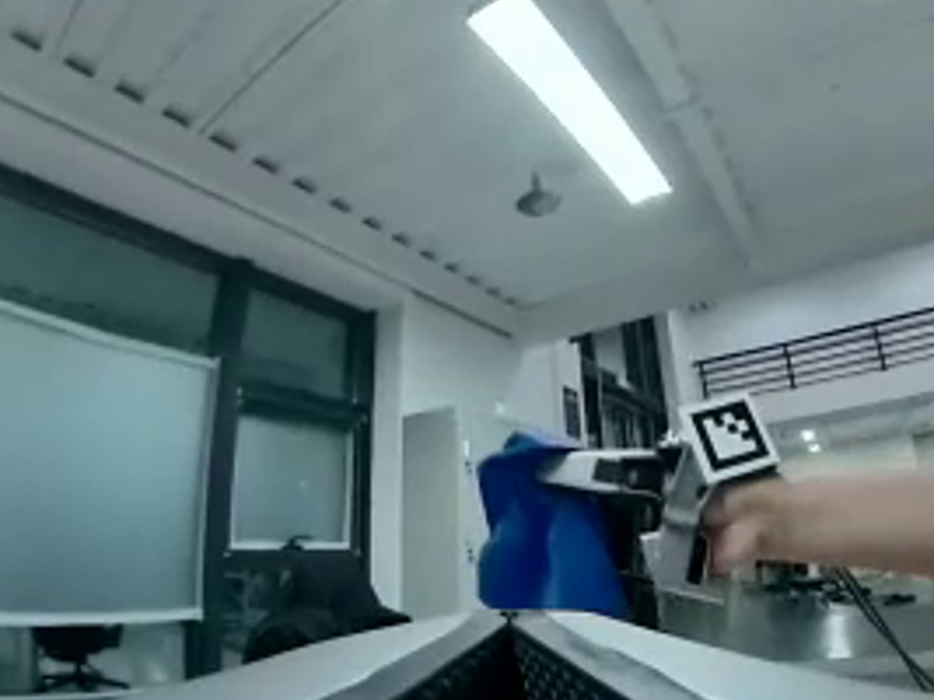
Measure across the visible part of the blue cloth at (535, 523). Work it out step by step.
Real span ≈ 9.2 cm
Opposite edges: (492, 525), (604, 522)
Apparent span = √((604 - 492)² + (525 - 522)²) = 112 px
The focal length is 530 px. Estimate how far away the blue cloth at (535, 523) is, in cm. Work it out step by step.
Depth = focal length × real span / apparent span = 530 × 9.2 / 112 = 43.5 cm
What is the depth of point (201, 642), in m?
2.109
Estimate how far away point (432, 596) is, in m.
2.596
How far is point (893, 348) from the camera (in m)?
6.931
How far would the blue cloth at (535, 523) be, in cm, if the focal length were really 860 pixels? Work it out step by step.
Depth = focal length × real span / apparent span = 860 × 9.2 / 112 = 70.6 cm
